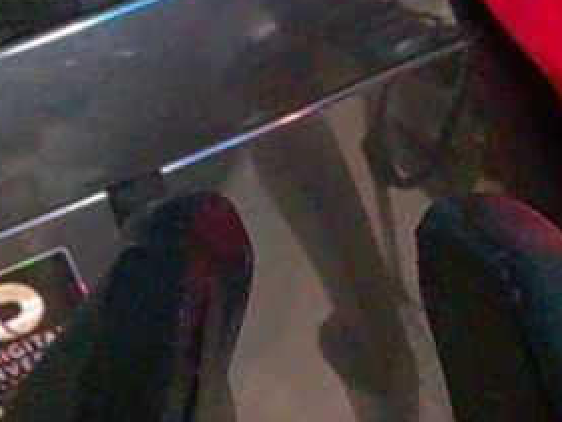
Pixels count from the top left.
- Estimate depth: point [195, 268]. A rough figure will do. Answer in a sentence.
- The distance between the lens and point [195, 268] is 8 cm.
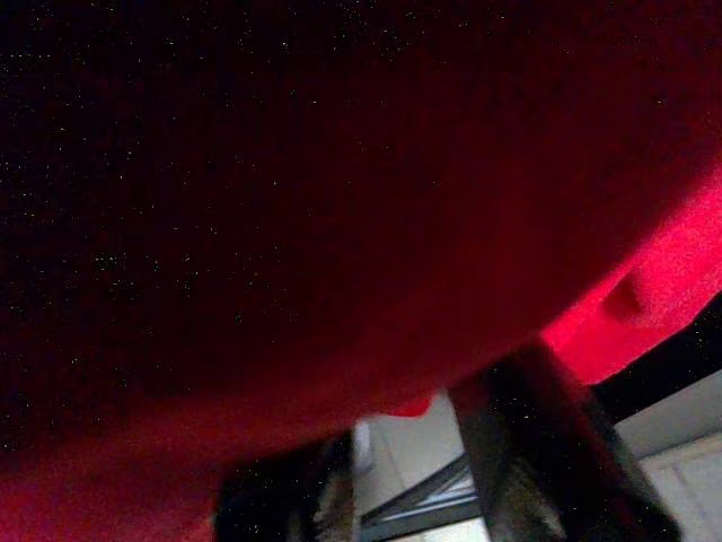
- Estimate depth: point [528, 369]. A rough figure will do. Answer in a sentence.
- The distance between the lens and point [528, 369] is 7 cm.
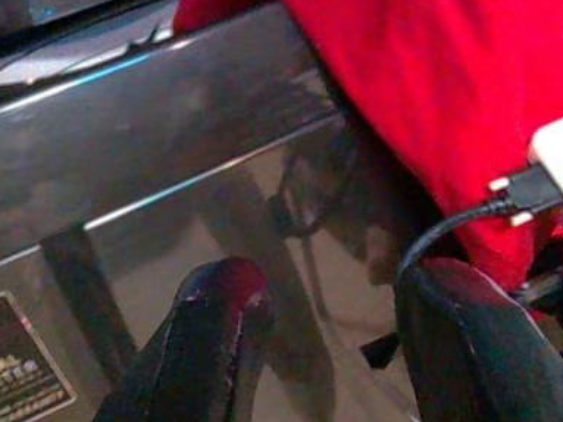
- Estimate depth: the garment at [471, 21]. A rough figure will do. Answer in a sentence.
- The distance between the lens and the garment at [471, 21] is 24 cm.
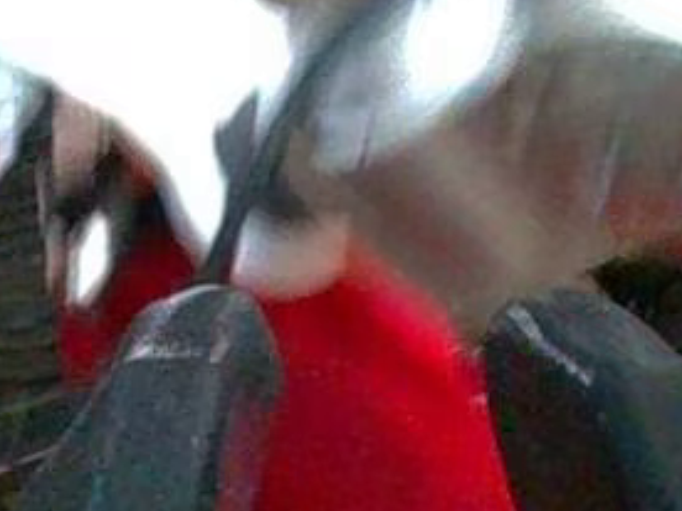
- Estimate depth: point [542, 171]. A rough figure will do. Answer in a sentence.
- The distance between the lens and point [542, 171] is 20 cm.
